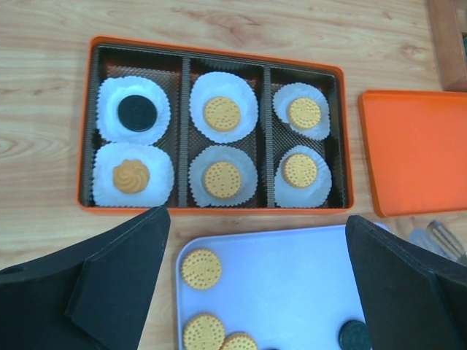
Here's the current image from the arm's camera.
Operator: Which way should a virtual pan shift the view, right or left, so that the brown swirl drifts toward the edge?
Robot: Right
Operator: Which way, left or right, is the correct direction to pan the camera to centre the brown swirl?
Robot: Left
